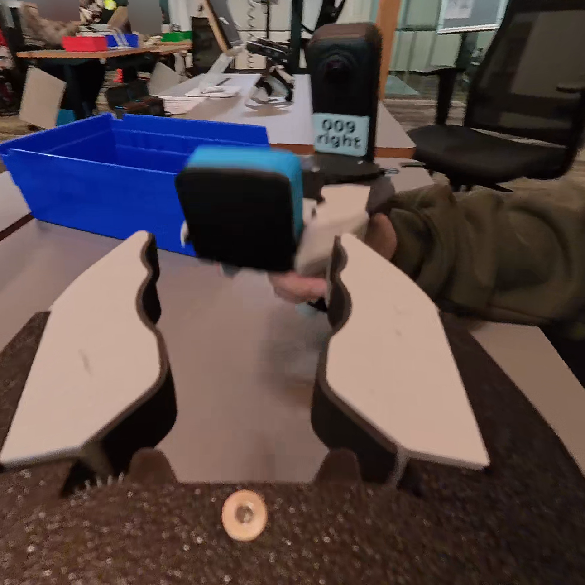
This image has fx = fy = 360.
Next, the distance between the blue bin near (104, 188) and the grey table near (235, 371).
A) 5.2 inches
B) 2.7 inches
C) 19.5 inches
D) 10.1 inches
D) 10.1 inches
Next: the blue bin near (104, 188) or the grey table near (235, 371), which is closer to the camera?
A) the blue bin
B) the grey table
B) the grey table
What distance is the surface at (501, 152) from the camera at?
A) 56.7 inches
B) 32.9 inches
A) 56.7 inches
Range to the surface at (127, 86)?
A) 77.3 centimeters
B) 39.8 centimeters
A) 77.3 centimeters
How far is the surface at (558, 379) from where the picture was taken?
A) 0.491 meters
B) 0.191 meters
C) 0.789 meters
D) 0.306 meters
D) 0.306 meters
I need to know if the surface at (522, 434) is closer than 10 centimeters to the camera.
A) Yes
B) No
A) Yes
